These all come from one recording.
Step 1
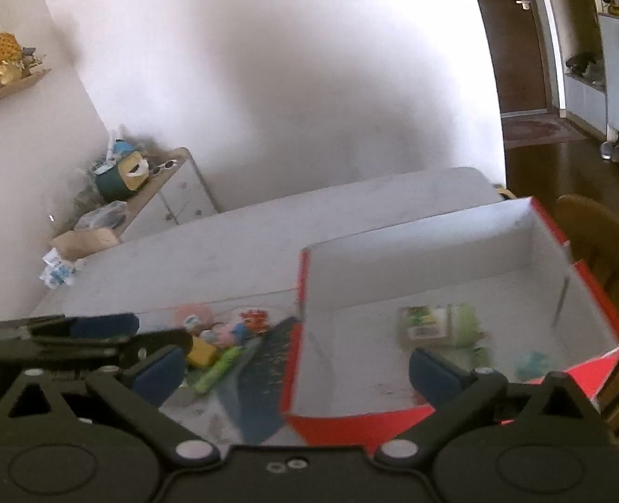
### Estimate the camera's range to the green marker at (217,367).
417 mm.

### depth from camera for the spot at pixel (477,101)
1121 mm.

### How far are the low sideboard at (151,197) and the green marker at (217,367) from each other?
892 mm.

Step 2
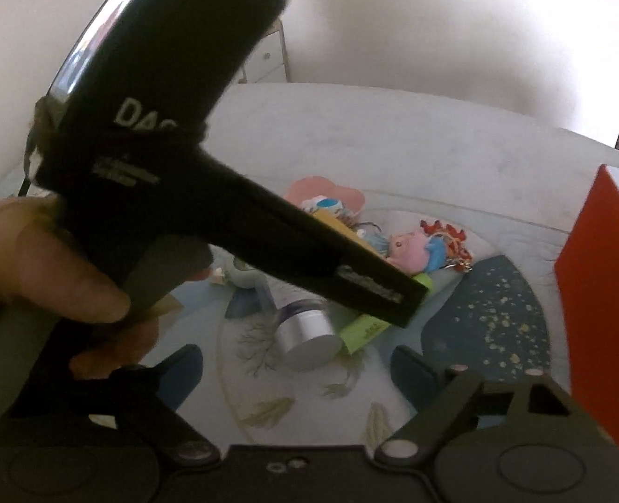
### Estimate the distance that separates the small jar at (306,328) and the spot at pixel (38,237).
150 mm.

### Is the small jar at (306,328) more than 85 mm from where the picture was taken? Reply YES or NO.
YES.

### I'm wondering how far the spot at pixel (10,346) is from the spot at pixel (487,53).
1256 mm.

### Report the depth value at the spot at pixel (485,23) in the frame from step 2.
819 mm.

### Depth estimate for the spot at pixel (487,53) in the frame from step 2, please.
890 mm.

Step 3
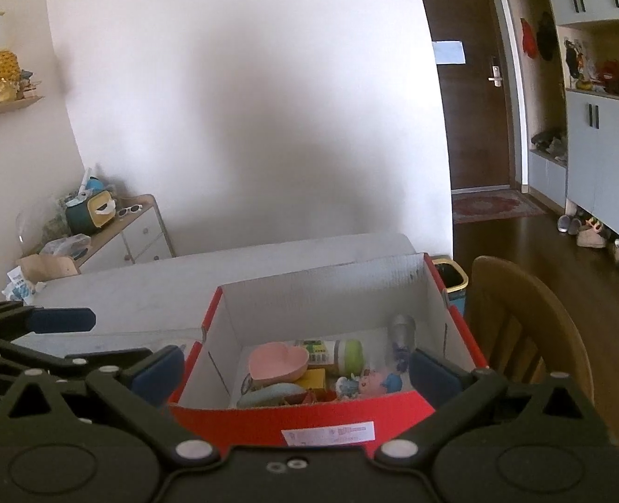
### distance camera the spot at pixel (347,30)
1098 mm.

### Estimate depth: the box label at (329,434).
258 mm.

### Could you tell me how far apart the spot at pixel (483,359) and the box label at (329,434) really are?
141 mm.

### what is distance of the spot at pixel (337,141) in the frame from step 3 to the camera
1300 mm.

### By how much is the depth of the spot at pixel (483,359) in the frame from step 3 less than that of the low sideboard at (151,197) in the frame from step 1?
869 mm.

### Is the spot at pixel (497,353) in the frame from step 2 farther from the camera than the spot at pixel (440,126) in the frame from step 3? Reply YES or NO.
NO.

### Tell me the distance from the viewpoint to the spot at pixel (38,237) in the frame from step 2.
78 mm.

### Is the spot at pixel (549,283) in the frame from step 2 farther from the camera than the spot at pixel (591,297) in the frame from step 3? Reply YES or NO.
NO.

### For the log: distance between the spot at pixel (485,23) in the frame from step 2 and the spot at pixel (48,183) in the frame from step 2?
1205 mm.

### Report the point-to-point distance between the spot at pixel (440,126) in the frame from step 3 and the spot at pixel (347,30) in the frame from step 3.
510 mm.

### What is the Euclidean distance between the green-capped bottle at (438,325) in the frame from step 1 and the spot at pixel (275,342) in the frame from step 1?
213 mm.

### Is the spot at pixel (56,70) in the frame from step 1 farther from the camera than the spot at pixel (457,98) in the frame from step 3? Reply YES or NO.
NO.

